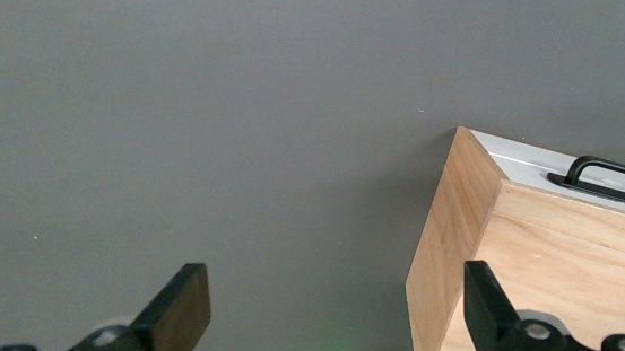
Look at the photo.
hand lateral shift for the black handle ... 0.22 m to the right
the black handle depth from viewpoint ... 0.44 m
